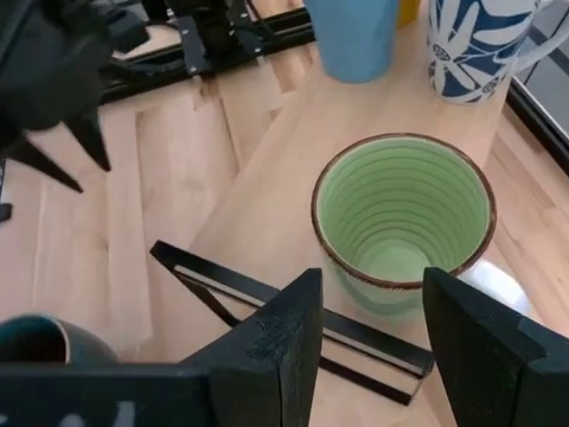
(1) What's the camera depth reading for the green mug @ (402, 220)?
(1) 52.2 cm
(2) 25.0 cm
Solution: (2) 25.0 cm
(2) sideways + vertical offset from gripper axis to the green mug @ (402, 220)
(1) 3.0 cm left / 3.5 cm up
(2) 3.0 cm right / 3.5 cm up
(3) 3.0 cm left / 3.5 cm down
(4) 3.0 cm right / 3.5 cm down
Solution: (4) 3.0 cm right / 3.5 cm down
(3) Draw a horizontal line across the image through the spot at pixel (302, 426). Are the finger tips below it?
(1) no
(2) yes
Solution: (1) no
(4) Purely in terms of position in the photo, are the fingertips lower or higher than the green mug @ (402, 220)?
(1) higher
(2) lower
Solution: (2) lower
